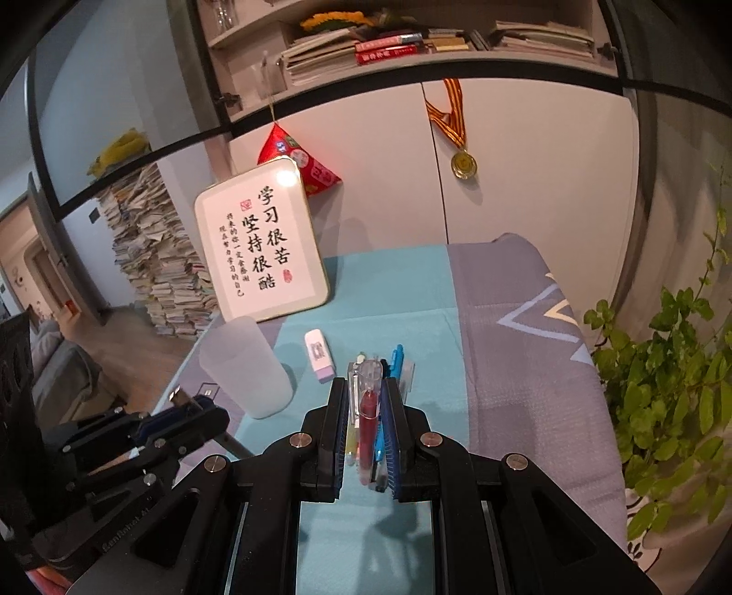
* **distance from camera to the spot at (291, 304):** 43 cm
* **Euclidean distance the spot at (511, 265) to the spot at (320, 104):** 54 cm
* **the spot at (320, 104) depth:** 51 cm
